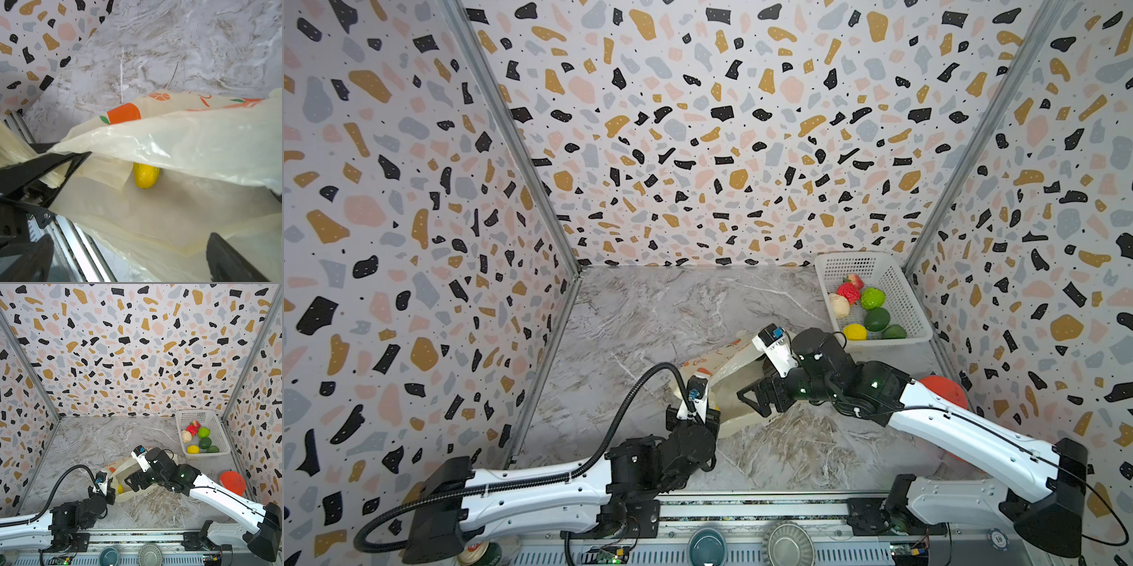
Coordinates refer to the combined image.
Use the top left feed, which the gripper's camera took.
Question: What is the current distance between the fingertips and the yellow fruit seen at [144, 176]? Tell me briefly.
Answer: The yellow fruit seen at [144, 176] is located 20.8 cm from the end effector's fingertips.

